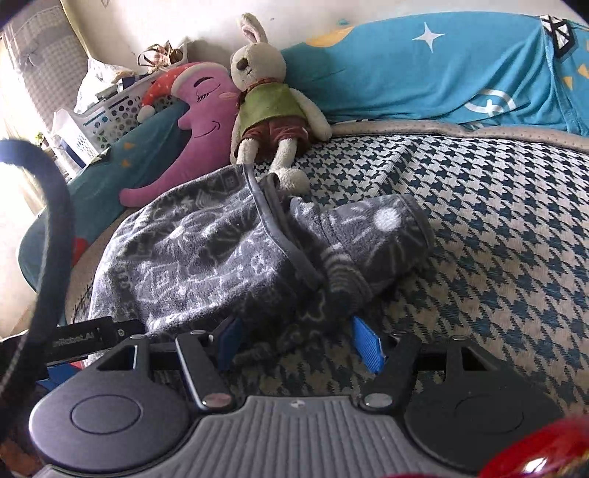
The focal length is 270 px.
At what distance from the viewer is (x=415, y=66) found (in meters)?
0.291

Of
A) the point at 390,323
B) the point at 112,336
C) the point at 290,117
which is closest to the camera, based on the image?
the point at 112,336

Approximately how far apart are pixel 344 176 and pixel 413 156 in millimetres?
86

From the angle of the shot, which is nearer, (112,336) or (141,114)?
(112,336)

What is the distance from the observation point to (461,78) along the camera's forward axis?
258 mm

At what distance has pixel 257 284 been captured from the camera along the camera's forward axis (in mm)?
163

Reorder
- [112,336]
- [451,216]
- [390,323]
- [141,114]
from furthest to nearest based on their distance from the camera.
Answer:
[141,114] > [451,216] > [390,323] > [112,336]

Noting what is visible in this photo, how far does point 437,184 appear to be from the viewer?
24.1 cm

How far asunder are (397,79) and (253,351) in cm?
39.4

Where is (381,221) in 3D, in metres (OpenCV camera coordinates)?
(0.052, -0.020, 0.162)

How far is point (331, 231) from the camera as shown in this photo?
0.580 feet

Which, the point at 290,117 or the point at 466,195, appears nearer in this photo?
the point at 466,195

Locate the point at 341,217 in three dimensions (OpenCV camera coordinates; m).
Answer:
(0.029, -0.024, 0.177)

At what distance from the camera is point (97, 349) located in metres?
0.124

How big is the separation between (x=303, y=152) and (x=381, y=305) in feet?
0.892

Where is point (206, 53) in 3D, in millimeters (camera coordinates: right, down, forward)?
(-249, -564, 582)

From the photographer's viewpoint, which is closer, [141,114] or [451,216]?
[451,216]

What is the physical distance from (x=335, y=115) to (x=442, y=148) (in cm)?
21.2

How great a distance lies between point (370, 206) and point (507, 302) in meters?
0.115

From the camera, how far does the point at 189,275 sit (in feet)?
0.673

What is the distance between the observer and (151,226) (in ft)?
0.819

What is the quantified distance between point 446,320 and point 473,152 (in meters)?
0.213

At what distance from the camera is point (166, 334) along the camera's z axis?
0.523 feet
